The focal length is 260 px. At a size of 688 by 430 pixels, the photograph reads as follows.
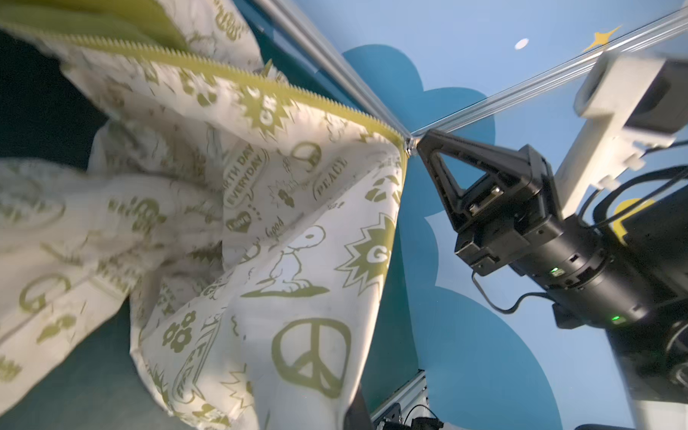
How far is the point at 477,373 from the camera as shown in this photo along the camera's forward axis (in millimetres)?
714

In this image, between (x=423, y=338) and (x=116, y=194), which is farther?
(x=423, y=338)

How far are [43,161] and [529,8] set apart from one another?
0.76 meters

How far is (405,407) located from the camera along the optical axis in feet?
2.13

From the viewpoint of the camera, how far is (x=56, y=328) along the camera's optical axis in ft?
0.62

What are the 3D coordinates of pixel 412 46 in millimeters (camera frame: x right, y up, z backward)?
(146, 331, -580)

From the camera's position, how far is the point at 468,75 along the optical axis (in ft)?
2.22

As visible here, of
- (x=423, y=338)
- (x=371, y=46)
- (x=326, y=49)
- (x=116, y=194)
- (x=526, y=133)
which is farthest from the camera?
(x=423, y=338)

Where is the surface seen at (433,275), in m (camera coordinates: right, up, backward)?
(0.290, -0.187, -0.820)

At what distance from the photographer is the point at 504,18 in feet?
1.79

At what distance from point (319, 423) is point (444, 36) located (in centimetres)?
67.2

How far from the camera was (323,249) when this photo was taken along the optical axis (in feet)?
0.42

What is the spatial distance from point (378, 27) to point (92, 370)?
0.64 m

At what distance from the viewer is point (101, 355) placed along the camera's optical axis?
0.22 metres

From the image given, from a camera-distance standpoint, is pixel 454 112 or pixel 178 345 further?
pixel 454 112

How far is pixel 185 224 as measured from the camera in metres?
0.27

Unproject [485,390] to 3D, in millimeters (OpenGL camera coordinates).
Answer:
(403, -465, -695)

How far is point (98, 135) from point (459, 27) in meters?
0.62

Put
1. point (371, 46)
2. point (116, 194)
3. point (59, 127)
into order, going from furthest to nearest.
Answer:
point (371, 46) → point (59, 127) → point (116, 194)

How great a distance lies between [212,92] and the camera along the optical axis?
0.16 meters

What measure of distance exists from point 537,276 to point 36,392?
41.0 cm

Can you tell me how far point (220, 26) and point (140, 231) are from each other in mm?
285
